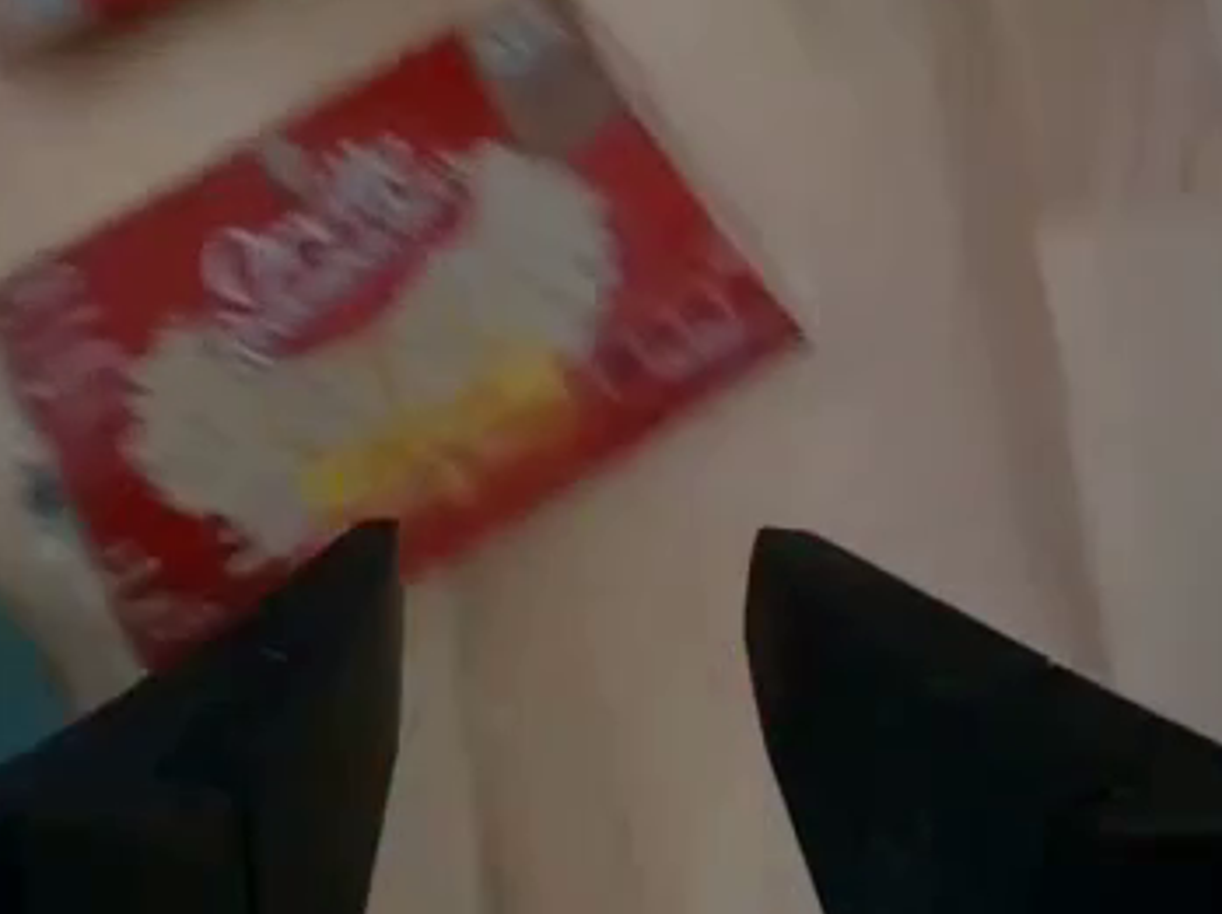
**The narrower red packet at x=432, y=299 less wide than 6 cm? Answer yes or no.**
No.

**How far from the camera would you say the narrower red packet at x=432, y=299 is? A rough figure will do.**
The narrower red packet at x=432, y=299 lies at roughly 26 cm from the camera.

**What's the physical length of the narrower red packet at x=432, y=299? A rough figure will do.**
Lengthwise, the narrower red packet at x=432, y=299 comes in at around 16 cm.

